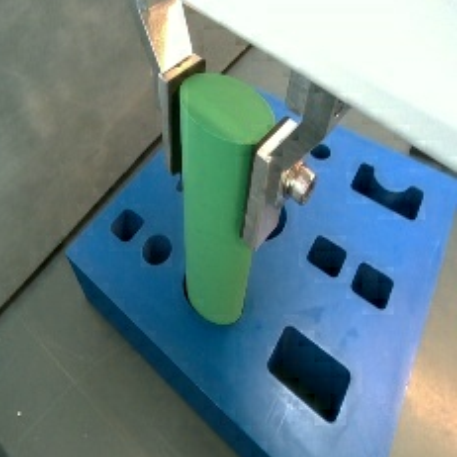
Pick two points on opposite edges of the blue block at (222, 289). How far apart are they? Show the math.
Physical size ≈ 24.7 cm
Opposite edges: (70, 248), (418, 343)
Apparent size = √((418 − 70)² + (343 − 248)²) = 361 px
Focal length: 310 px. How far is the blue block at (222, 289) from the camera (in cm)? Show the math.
Distance = focal length × physical size / apparent size = 310 × 24.7 / 361 = 21.2 cm
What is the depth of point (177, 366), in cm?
19.6
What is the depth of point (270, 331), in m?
0.20
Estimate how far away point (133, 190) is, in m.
0.27
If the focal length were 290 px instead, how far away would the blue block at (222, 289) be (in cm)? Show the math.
Distance = focal length × physical size / apparent size = 290 × 24.7 / 361 = 19.8 cm
